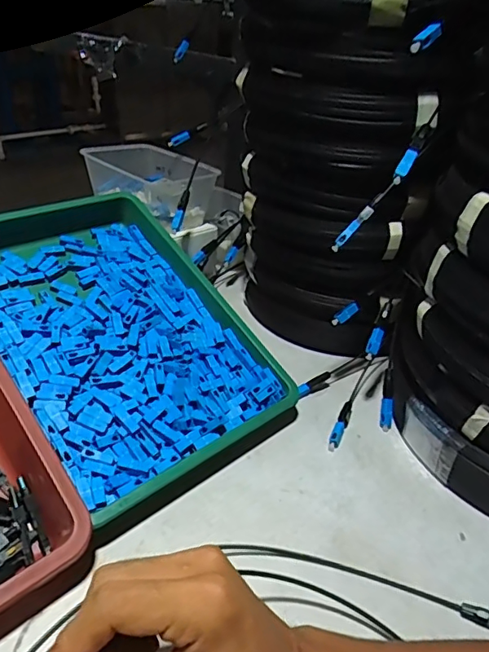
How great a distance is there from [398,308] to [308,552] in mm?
253

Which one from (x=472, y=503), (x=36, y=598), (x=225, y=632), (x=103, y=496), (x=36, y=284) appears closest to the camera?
(x=225, y=632)

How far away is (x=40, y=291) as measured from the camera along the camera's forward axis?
50.4 cm

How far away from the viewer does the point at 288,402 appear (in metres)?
0.491

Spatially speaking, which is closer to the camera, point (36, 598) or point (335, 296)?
point (36, 598)

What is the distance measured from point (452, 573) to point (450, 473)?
0.272 feet

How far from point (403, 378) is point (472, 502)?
0.121 m

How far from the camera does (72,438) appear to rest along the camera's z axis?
1.349ft

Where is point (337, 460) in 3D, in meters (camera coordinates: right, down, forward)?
(0.084, 0.122, 0.466)

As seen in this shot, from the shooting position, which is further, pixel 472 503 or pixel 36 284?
pixel 36 284

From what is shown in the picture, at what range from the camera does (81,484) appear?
0.382m

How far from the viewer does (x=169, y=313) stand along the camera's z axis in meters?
0.531

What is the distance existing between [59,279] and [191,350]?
15.5 centimetres

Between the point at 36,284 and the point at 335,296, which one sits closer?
the point at 36,284

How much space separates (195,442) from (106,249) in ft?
0.812

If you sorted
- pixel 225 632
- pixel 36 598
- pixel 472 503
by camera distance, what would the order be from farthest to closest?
1. pixel 472 503
2. pixel 36 598
3. pixel 225 632

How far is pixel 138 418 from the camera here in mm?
439

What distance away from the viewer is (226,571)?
239mm

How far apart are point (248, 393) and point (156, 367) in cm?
9.0

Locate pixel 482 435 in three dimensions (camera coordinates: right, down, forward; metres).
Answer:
(0.188, 0.086, 0.406)

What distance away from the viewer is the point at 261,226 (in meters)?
0.589

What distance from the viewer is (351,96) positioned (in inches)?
18.03

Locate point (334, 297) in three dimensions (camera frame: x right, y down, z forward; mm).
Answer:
(100, -32, 571)
